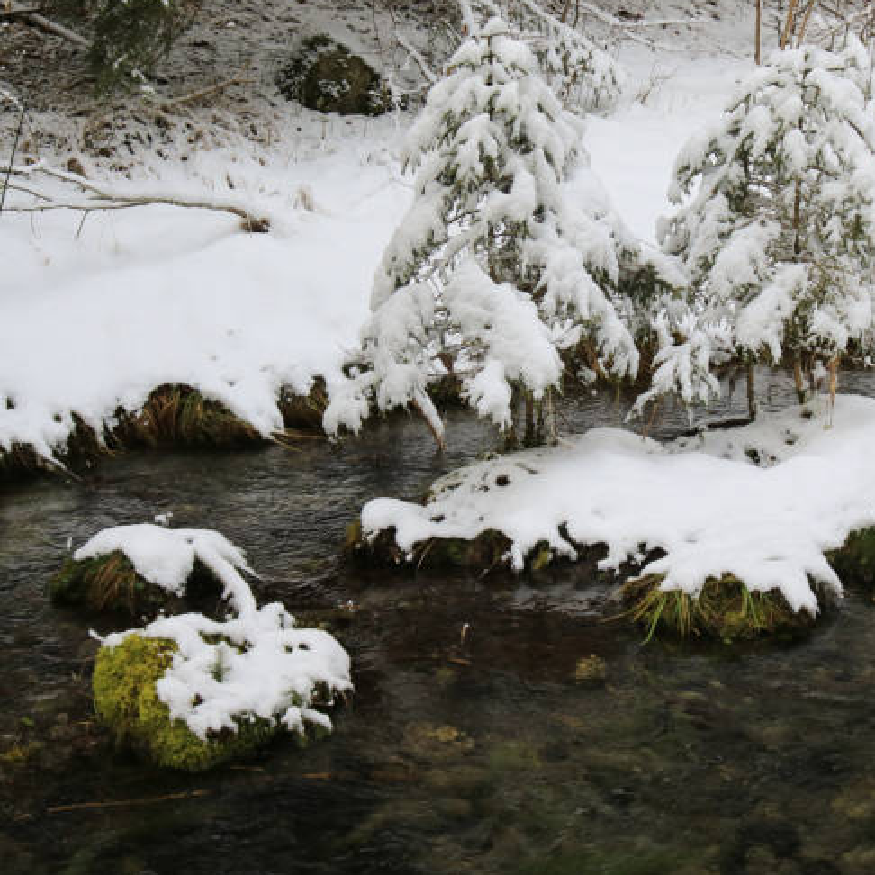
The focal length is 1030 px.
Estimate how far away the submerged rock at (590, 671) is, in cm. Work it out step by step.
Opposite edges: (573, 670), (607, 670)
Actual size ≈ 15.8 cm
Apparent size = 607 - 573 = 34 px
Distance from the camera = focal length · actual size / apparent size = 1030 · 15.8 / 34 = 478.6 cm
